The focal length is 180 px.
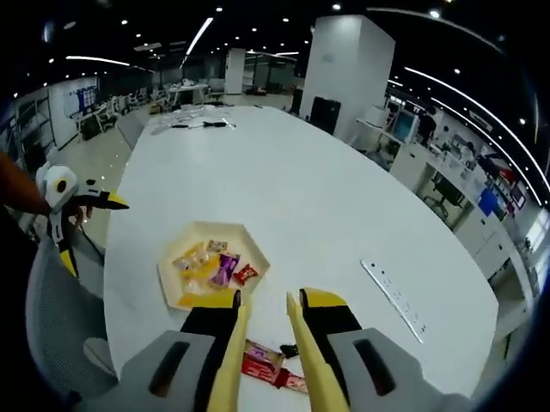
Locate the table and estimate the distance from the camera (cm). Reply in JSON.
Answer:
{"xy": [284, 184], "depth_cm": 58.1}

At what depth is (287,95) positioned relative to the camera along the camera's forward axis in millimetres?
5430

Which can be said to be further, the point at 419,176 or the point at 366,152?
the point at 366,152

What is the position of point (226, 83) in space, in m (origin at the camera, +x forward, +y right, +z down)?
(4.847, -1.510, -4.242)

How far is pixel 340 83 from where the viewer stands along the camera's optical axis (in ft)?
6.70

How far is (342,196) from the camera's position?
1.887 feet

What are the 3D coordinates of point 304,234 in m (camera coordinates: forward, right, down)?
(0.434, 0.080, 0.059)

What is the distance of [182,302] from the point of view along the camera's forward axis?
25.6cm

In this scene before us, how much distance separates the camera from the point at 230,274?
1.026 feet

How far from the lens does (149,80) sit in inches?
157.30

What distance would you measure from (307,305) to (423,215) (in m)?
0.79

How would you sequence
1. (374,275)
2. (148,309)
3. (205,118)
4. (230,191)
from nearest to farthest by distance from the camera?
(148,309)
(374,275)
(230,191)
(205,118)

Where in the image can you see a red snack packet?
(263,367)

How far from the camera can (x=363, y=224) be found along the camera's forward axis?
48.7 centimetres

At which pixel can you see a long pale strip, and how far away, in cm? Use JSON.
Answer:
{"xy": [391, 288], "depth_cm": 33.0}

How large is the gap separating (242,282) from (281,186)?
1.133 ft

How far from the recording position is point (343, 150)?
0.92 metres

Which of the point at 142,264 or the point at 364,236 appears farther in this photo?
the point at 364,236

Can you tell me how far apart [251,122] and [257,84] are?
5.67 meters

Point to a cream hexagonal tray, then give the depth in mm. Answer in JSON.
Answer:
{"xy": [168, 287], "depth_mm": 267}

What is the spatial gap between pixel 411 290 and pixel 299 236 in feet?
1.10

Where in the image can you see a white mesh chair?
(53, 322)
